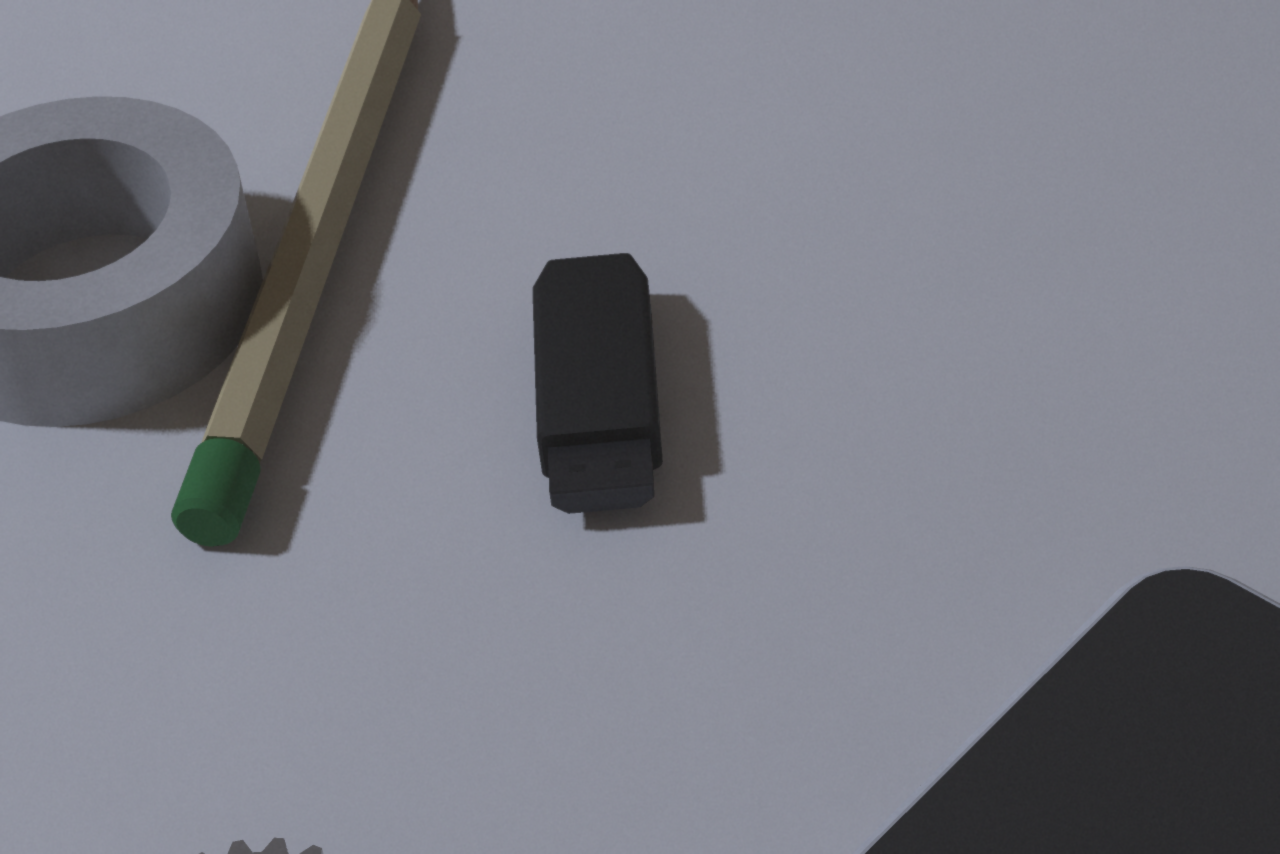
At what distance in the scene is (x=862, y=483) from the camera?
15.00 inches

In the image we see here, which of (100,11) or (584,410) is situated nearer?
(584,410)

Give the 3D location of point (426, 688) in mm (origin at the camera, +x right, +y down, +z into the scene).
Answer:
(-28, 34, 361)

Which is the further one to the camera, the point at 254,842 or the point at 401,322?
the point at 401,322

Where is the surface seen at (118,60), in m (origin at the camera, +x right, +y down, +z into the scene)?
(-0.086, -0.061, 0.464)

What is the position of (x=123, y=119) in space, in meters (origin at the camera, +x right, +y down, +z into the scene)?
(-0.078, -0.046, 0.421)

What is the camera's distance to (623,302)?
1.303ft

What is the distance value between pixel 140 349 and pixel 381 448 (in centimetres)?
3.7

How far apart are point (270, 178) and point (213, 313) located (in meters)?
0.042

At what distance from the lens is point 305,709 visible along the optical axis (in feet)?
1.182

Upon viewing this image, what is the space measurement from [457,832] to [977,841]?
6.4 centimetres

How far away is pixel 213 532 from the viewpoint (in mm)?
379

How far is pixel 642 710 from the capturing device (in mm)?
356

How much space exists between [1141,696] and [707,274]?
0.105 meters

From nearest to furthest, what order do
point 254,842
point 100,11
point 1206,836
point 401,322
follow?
point 1206,836 → point 254,842 → point 401,322 → point 100,11

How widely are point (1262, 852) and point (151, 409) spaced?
171mm

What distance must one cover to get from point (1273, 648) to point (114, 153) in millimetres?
187

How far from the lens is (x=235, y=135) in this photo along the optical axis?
1.466 ft

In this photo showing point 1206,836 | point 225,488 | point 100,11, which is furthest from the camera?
point 100,11

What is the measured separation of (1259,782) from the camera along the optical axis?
330 mm

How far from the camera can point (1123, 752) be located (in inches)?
13.17

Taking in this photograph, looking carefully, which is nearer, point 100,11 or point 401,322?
point 401,322

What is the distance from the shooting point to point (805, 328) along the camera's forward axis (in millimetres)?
404
